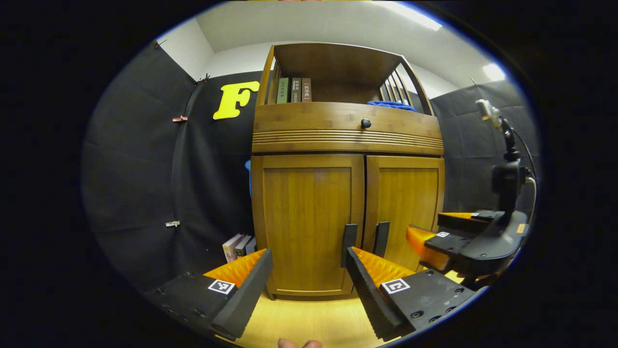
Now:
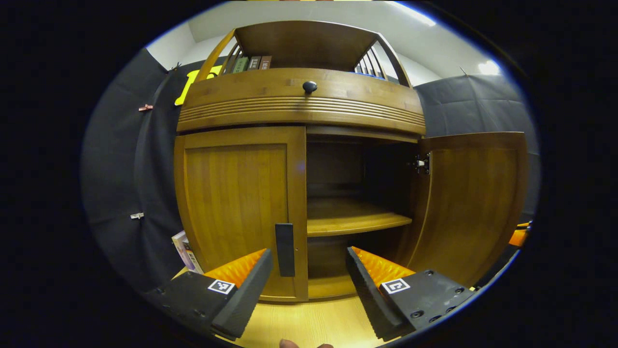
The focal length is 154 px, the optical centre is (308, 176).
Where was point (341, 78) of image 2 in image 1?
[384, 113]
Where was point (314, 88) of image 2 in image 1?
[368, 124]
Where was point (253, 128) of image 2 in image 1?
[326, 155]
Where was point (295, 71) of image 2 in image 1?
[349, 106]
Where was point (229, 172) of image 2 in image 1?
[307, 188]
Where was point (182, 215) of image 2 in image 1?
[257, 223]
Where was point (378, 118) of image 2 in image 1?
[411, 146]
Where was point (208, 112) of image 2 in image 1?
[285, 138]
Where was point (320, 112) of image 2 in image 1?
[373, 143]
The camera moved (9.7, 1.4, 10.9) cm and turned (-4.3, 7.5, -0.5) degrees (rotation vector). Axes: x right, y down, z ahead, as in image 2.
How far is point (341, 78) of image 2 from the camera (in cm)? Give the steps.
In image 1: (384, 113)
Lens distortion: too large to triangulate
Estimated depth ≈ 26.2 cm
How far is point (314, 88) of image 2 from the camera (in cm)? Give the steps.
In image 1: (368, 124)
Lens distortion: too large to triangulate
Estimated depth ≈ 24.2 cm
